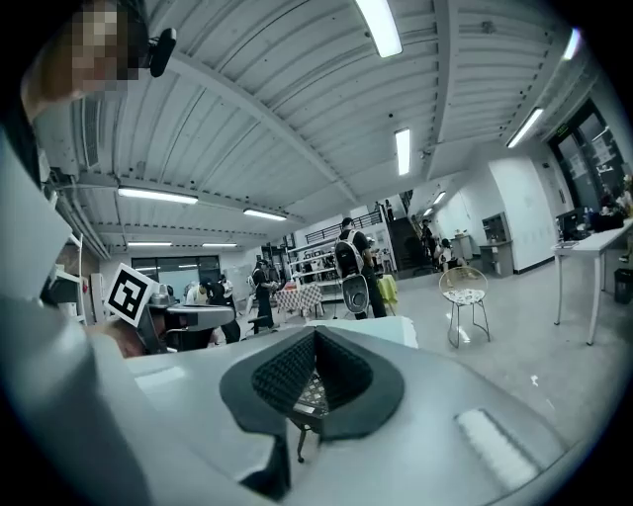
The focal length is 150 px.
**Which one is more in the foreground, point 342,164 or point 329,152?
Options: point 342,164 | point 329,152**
point 329,152

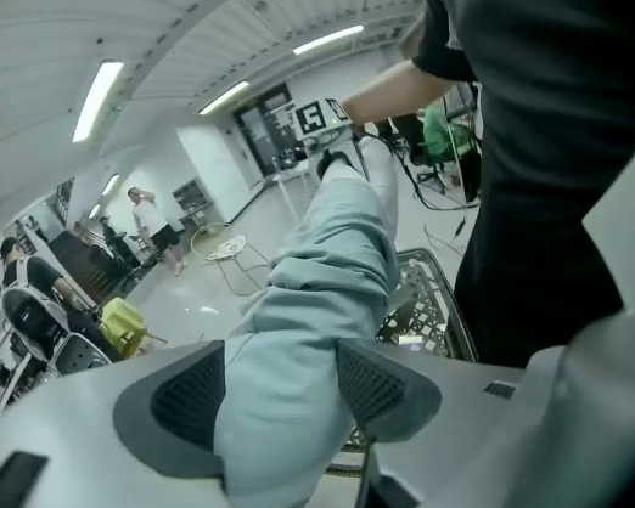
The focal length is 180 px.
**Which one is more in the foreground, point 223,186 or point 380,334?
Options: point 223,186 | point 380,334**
point 380,334

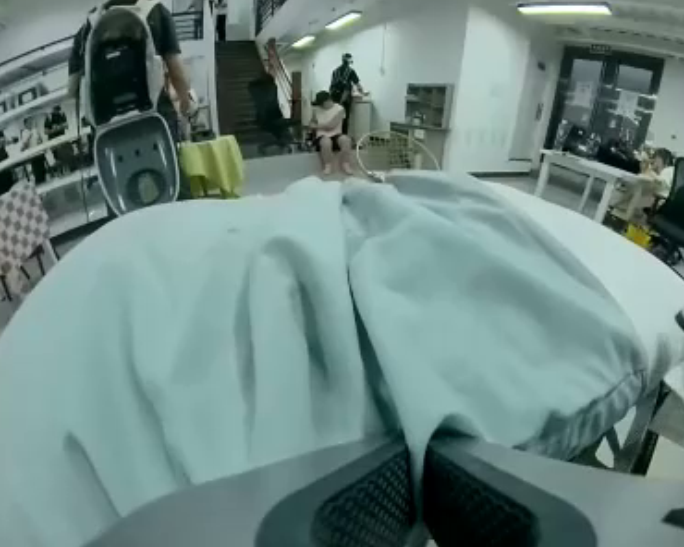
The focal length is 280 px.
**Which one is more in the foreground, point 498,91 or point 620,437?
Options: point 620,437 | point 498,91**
point 620,437

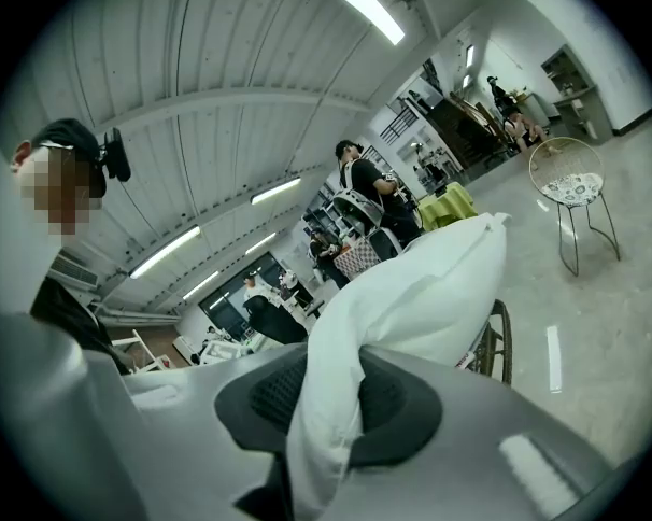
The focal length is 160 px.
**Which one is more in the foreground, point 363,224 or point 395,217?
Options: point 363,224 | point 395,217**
point 395,217

